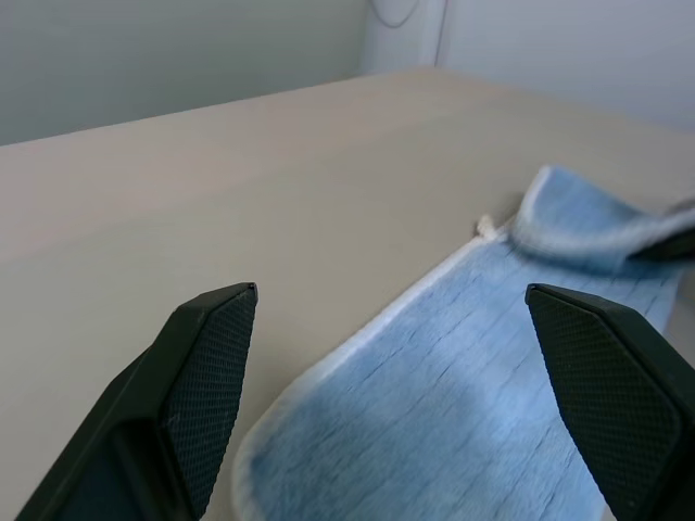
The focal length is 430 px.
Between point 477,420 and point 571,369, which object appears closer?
point 571,369

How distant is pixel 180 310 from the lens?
78 mm

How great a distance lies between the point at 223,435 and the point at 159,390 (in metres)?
0.02

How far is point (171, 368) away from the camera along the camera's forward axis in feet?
0.21

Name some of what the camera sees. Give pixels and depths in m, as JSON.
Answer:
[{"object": "blue cloth", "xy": [457, 411], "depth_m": 0.180}]

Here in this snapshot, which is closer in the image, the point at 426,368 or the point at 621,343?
the point at 621,343

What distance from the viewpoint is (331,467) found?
0.510 ft

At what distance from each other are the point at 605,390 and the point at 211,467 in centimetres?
6.9

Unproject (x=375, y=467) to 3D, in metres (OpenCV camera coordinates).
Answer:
(0.010, 0.076, 0.157)

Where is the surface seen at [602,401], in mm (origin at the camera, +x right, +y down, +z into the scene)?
(44, 24, 74)

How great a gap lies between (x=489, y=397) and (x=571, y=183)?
0.739ft

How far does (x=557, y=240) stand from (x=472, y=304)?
0.09m

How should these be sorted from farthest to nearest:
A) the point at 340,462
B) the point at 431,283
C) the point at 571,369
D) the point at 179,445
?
1. the point at 431,283
2. the point at 340,462
3. the point at 571,369
4. the point at 179,445

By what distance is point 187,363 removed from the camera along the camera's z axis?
6.5cm

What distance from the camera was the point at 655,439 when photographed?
0.200 feet

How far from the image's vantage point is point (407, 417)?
0.579ft

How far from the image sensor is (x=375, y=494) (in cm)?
14.9

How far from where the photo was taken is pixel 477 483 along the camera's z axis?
0.510 ft
